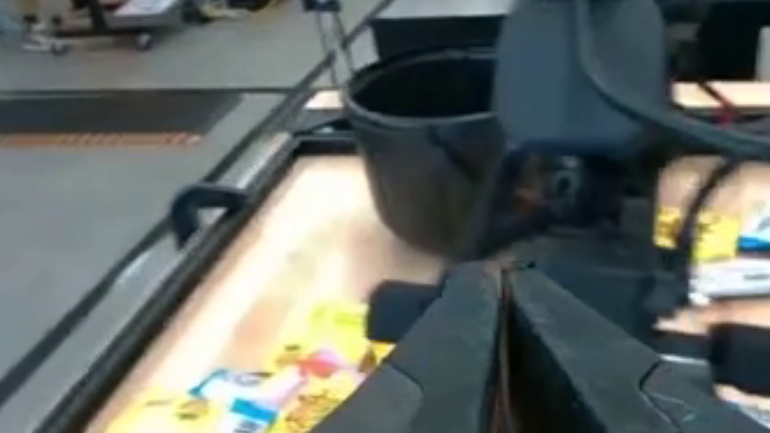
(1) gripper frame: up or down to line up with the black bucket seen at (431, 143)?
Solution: Down.
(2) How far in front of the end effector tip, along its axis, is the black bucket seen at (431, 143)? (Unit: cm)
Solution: 42.2 cm.
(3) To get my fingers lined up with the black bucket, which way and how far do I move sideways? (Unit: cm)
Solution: 1.1 cm left.
